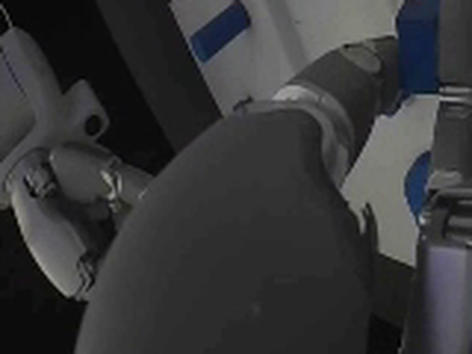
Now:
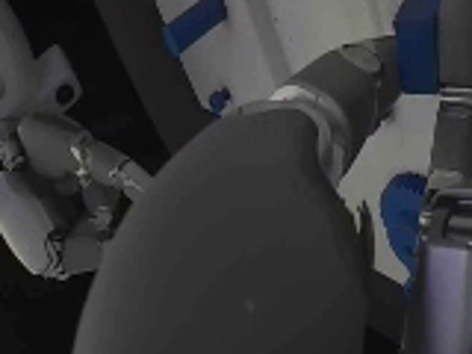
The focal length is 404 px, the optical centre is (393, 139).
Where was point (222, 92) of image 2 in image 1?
[247, 101]
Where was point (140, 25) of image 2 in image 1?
[161, 53]
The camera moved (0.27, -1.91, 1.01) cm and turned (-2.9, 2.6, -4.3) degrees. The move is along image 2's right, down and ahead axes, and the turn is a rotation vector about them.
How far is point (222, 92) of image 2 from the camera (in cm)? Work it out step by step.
Same point in image 1: (247, 101)
Lens distortion: too large to triangulate
Estimated depth ≈ 28.4 cm
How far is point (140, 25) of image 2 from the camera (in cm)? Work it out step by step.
Same point in image 1: (161, 53)
Lens distortion: too large to triangulate
Estimated depth ≈ 41.0 cm
